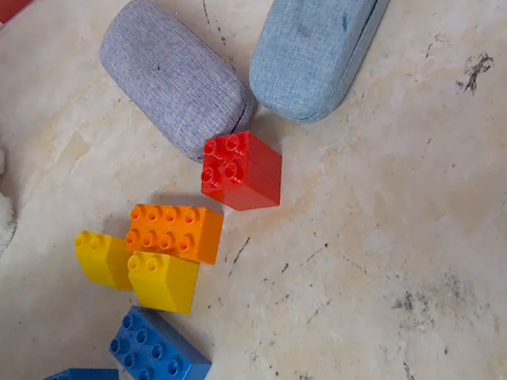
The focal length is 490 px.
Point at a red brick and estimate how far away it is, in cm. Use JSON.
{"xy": [243, 170], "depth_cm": 28.0}
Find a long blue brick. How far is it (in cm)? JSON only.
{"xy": [159, 359], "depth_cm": 29.3}
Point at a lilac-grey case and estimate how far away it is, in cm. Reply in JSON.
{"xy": [176, 78], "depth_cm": 32.4}
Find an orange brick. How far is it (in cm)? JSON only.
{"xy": [173, 234], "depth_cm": 31.6}
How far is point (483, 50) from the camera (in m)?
0.27
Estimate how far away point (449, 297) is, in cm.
24.7
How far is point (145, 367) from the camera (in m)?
0.30
